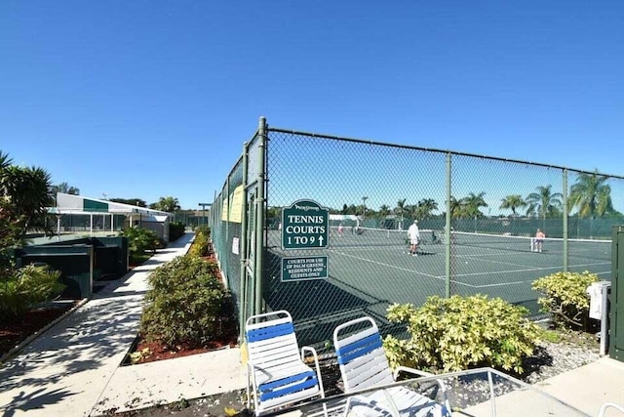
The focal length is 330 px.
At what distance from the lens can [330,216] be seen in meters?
4.07

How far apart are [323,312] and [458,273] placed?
9.35 m

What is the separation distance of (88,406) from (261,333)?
1929mm

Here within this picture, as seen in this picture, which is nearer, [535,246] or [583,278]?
[583,278]

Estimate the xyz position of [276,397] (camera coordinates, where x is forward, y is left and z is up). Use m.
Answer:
(2.97, 0.32, -1.69)

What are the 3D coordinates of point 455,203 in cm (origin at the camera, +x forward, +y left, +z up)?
(514, -223, 8)

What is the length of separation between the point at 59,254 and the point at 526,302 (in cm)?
1010

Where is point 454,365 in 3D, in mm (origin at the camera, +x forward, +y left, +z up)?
(3764, -1619, -1779)

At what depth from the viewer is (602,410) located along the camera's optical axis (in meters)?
1.85

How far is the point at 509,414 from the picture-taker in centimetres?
329

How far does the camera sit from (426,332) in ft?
13.1

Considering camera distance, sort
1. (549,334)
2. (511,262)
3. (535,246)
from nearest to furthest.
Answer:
(549,334) → (535,246) → (511,262)

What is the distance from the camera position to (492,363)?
155 inches

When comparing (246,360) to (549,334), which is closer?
(246,360)

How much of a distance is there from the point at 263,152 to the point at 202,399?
9.03 feet

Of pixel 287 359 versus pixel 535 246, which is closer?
pixel 287 359

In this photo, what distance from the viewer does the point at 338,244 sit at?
5.11 m

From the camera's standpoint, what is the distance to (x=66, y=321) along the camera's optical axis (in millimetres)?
6215

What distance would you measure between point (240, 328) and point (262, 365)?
1.66 m

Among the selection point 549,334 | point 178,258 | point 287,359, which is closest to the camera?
point 287,359

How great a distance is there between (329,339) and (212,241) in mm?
18362

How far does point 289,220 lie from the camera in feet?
12.5

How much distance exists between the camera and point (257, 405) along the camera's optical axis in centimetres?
295
